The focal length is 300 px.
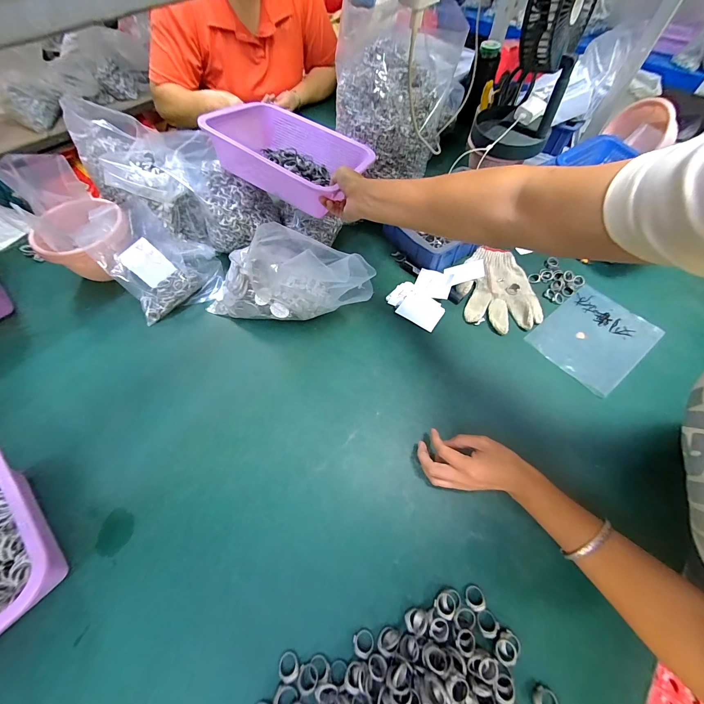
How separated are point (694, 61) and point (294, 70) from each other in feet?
6.759

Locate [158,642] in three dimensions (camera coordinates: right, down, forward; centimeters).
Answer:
(-22.3, 33.5, 34.6)

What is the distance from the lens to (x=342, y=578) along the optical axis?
36.7 centimetres

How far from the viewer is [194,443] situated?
1.503 ft

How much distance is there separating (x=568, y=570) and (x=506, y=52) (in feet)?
8.237

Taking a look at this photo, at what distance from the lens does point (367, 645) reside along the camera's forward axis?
334mm

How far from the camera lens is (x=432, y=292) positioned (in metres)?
0.575

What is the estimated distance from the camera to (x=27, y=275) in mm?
601

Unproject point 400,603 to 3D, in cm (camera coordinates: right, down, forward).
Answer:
(5.6, 29.6, 35.2)

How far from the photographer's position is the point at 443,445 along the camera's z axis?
400mm

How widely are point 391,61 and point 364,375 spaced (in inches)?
21.75

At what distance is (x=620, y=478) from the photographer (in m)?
0.407

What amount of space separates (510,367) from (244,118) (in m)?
0.671

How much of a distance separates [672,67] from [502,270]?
207.4 centimetres

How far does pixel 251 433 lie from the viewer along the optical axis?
18.21 inches

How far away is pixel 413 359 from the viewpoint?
20.18 inches

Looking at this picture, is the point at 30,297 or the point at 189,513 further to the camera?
the point at 30,297

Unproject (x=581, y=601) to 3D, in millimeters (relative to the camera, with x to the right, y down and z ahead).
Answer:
(270, 293, 353)

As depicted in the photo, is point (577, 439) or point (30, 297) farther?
point (30, 297)

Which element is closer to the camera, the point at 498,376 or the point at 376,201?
the point at 376,201

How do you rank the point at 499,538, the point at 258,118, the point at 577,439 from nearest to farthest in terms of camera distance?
the point at 499,538
the point at 577,439
the point at 258,118

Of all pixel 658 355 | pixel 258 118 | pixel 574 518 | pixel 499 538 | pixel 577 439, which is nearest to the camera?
pixel 574 518

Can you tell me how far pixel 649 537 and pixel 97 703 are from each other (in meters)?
0.653
